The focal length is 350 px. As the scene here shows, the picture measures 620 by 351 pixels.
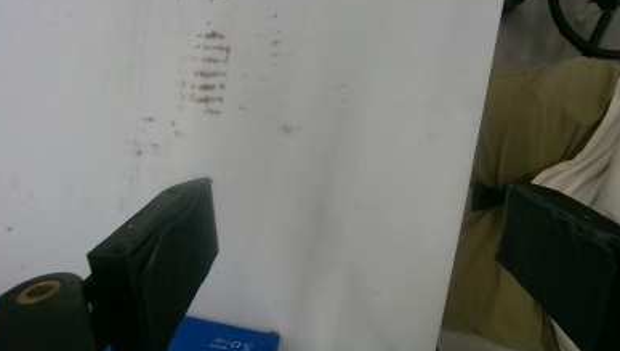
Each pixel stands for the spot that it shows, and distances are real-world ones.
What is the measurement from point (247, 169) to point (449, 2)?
22.4 cm

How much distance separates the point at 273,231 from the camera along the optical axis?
314 millimetres

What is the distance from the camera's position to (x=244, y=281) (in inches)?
12.59

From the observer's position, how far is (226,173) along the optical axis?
314mm

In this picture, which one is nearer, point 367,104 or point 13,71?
point 367,104

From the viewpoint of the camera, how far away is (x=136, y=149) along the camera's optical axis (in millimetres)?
320

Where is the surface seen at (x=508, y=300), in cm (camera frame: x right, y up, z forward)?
(23.8, -15.0, 40.7)

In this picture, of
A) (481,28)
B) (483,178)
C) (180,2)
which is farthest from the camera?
(483,178)

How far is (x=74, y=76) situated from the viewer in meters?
0.320

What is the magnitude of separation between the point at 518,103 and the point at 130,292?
448 millimetres

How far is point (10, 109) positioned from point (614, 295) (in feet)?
1.423

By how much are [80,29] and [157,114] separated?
10.3 cm

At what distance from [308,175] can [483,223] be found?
0.287 metres

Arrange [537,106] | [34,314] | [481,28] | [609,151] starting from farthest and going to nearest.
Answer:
[537,106] > [609,151] > [481,28] > [34,314]

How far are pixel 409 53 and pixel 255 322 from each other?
27.6 cm

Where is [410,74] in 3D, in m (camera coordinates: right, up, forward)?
(0.086, 0.086, 0.293)

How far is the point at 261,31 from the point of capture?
0.988 feet

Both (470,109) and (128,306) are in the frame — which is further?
(470,109)

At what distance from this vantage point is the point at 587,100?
373 millimetres

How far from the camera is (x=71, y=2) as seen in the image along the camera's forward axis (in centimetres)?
31.4

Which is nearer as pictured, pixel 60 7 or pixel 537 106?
pixel 60 7

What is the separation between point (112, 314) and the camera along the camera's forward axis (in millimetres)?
64

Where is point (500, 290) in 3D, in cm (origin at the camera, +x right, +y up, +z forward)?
(23.1, -14.0, 41.2)
